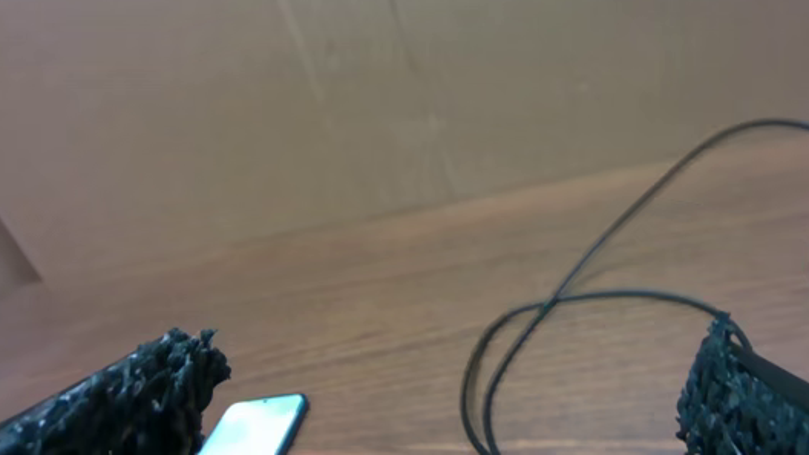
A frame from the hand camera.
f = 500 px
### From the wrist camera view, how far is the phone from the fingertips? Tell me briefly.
The straight-line distance between the gripper tips and the phone is 35.6 cm.

